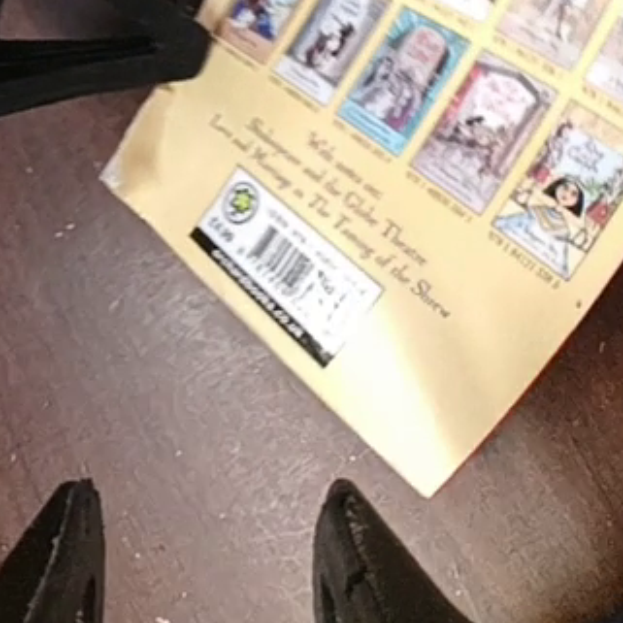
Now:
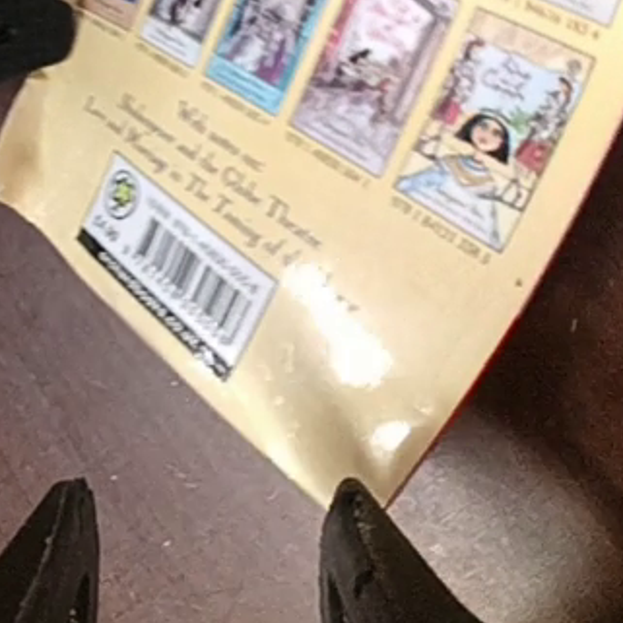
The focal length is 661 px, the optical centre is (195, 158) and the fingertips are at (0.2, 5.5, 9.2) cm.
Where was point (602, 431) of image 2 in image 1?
[614, 433]
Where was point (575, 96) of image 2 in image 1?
out of view
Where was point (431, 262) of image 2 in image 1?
[513, 284]
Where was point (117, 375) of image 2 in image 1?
[198, 360]
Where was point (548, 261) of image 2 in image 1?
[600, 291]
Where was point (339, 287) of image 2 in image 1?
[436, 297]
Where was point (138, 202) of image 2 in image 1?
[257, 211]
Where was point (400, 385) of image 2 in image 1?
[476, 379]
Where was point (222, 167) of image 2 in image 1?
[344, 192]
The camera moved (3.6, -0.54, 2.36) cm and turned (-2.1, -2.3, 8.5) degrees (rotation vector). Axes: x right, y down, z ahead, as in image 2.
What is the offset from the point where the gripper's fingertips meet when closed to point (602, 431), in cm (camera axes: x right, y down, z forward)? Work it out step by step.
Same point in image 1: (614, 433)
Lens distortion: large, but it mostly cancels out here
Without the rotation = (614, 433) rotated by (2.1, 2.3, -8.5) degrees = (682, 345)
Shift in y = 345 − 431 = -86 px
Pixels from centre = 345 − 158 = 187 px
Depth = (focal length × move down − pixels from centre × move ahead) ÷ shift = (661 × (-0.54) − 187 × 2.36) ÷ (-86) = (-356.94 − 441.32) ÷ (-86) = -798.26 ÷ (-86) = 9.3 cm
Right of the camera ≈ 7.1 cm
Down from the camera ≈ 4.7 cm
Offset = (right, down, depth) − fingertips = (7.1, 4.7, 9.3) − (0.2, 5.5, 9.2) = (6.9, -0.8, 0.1) cm
Between the fingers? no
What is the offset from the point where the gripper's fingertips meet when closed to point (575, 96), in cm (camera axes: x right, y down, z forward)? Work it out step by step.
Same point in image 1: out of view, so can't triangulate
Depth ≈ 8.4 cm
Right of the camera ≈ 5.5 cm
Down from the camera ≈ -0.9 cm
Offset = (right, down, depth) − fingertips = (5.5, -0.9, 8.4) − (0.2, 5.5, 9.2) = (5.3, -6.4, -0.8) cm
Between the fingers? no
